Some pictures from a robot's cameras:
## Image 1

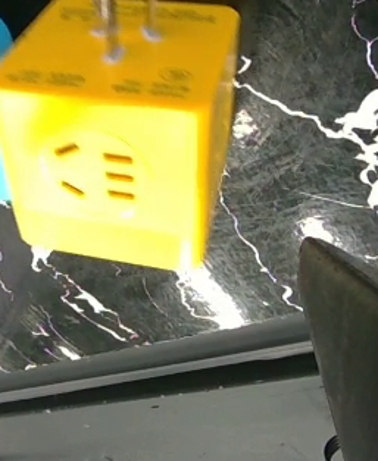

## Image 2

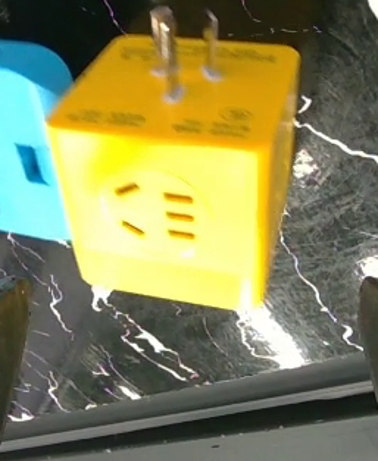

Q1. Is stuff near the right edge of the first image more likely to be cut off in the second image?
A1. yes

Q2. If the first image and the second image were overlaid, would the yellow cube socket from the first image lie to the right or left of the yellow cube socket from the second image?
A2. left

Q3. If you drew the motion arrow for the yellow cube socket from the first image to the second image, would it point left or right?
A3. right

